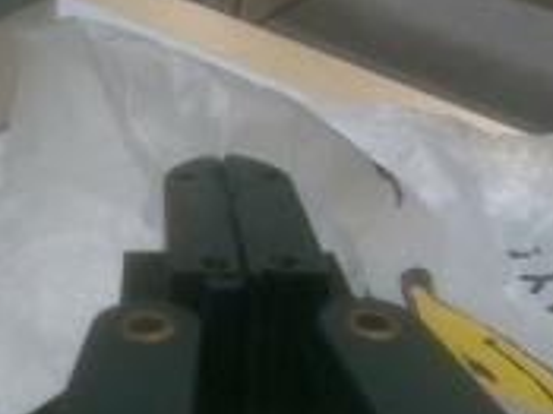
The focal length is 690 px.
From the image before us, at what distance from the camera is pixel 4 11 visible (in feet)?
1.052

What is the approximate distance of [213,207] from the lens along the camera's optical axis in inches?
3.91

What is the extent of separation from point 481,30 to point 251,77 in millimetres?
1959

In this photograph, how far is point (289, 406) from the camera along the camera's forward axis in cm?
8.5

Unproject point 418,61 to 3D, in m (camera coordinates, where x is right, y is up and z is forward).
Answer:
(0.401, 0.422, 2.058)

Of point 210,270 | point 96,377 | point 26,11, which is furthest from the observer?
point 26,11

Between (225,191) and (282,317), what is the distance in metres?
0.032

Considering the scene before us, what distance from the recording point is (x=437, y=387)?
0.066 m

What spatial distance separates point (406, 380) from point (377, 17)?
2.258m

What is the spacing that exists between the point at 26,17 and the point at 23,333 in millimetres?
166

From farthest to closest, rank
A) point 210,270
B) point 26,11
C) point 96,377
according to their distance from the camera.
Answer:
point 26,11, point 210,270, point 96,377

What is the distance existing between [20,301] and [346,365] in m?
0.251

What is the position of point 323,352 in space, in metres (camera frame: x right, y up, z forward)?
(0.005, -0.015, 0.073)

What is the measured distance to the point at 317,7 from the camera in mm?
2196

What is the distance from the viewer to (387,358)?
6.9 cm

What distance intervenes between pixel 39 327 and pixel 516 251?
0.223 metres

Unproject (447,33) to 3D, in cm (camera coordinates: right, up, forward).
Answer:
(52.1, 54.4, 222.9)

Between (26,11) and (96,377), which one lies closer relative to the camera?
(96,377)

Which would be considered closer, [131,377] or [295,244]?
[131,377]

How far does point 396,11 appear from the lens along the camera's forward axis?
2.281 meters

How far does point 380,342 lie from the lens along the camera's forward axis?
71 millimetres

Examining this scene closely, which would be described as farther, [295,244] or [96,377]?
[295,244]

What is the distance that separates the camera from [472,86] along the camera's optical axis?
199.9 centimetres
